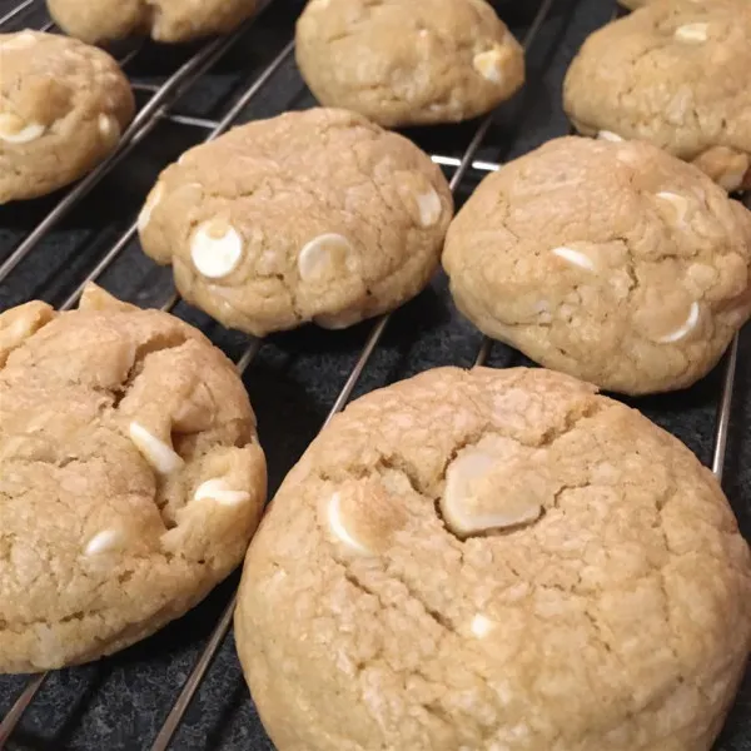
Quick check: width of the white chocolate chip seen at column 476, row 496 in mm?
Answer:
14 mm
Can you estimate how long the baked cookie seen at column 299, row 222 is?
[A] 55 mm [B] 28 mm
Answer:
A
The baked cookie seen at column 299, row 222 or the white chocolate chip seen at column 476, row 496: which one is nearer the camera?
[A] the baked cookie [B] the white chocolate chip
Answer:
B
